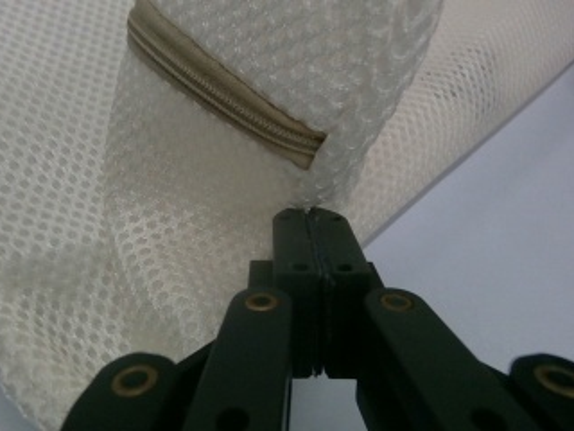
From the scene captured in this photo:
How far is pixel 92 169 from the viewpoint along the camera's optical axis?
12.8 cm

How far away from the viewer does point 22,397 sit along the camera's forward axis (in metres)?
0.086

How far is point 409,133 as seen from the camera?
0.564 feet

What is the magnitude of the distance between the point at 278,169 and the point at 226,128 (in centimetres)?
1.9

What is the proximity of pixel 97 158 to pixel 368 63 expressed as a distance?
0.096 metres

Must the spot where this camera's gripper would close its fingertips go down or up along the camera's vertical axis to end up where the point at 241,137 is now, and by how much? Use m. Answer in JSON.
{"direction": "up", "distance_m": 0.029}

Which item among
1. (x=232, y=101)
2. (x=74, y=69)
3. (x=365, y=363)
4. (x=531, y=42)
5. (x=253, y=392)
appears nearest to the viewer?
(x=253, y=392)

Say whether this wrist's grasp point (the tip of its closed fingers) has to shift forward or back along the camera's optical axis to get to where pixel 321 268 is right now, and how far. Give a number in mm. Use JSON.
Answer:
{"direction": "back", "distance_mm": 32}

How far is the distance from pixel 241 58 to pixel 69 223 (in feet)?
0.228

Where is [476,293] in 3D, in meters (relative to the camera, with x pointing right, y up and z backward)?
(0.080, -0.033, -0.168)

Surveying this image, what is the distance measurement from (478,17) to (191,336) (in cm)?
22.1

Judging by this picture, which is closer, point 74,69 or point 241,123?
point 241,123

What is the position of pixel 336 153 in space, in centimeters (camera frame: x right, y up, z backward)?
(1.2, 1.6, -9.9)

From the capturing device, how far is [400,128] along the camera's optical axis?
171 millimetres

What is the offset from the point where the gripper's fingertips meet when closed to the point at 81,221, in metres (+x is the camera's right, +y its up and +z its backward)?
(-0.067, 0.006, -0.001)

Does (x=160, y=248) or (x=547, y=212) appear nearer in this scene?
(x=160, y=248)

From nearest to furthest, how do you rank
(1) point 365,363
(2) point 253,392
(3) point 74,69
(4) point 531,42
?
(2) point 253,392, (1) point 365,363, (3) point 74,69, (4) point 531,42

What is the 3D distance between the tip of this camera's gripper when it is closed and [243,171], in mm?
27

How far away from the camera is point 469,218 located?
0.604ft

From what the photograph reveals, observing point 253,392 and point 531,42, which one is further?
point 531,42

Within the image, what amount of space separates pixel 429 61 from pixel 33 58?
176 millimetres

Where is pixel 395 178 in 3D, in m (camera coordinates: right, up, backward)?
(0.045, 0.015, -0.163)

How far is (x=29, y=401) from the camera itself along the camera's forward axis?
8.6cm

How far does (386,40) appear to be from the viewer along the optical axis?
0.282 feet

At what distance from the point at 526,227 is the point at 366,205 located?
96 millimetres

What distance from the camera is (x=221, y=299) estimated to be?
10.6 centimetres

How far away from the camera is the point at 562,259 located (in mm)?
192
